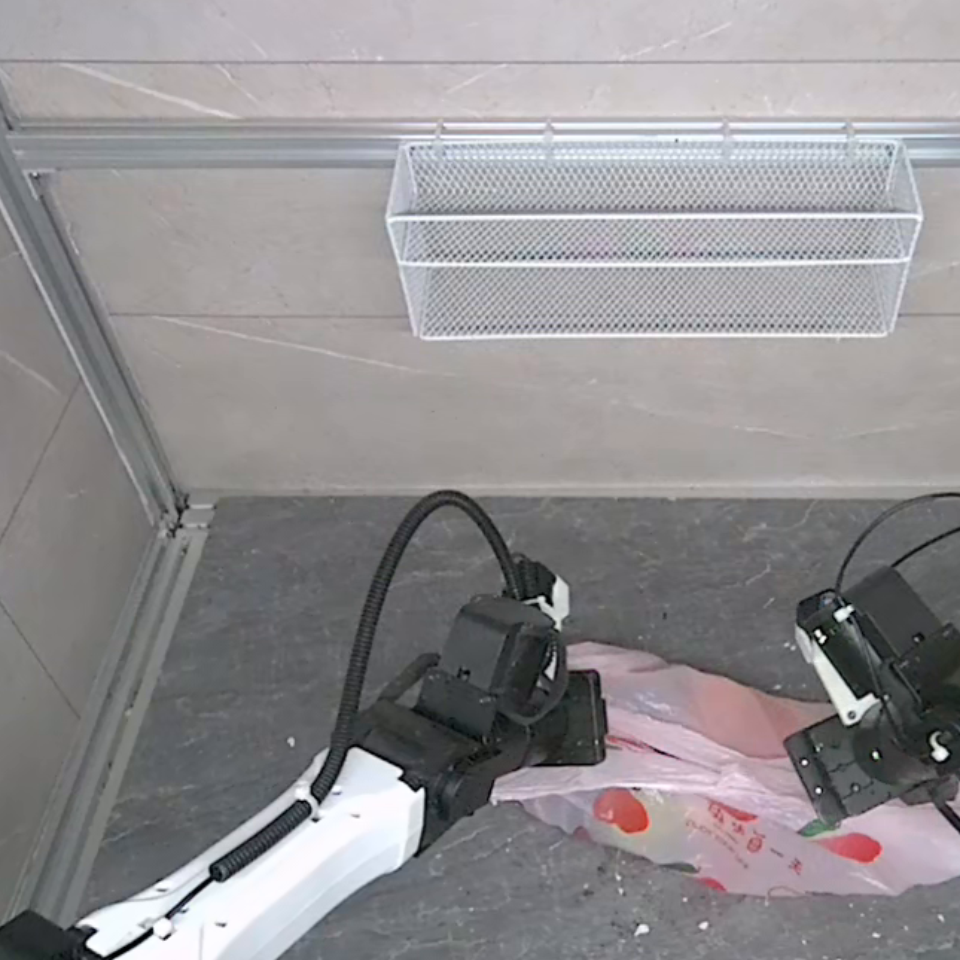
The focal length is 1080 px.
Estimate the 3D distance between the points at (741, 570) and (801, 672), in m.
0.138
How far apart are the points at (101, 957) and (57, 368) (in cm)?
80.0
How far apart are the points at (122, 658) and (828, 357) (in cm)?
80.6
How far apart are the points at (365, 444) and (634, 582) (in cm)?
34.3
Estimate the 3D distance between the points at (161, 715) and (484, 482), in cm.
41.9
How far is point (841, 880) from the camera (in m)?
0.838
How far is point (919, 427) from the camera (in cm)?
120.0
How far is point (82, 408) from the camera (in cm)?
110.0
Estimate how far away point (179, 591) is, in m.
1.169
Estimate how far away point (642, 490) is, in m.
1.243
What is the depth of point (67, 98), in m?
0.922
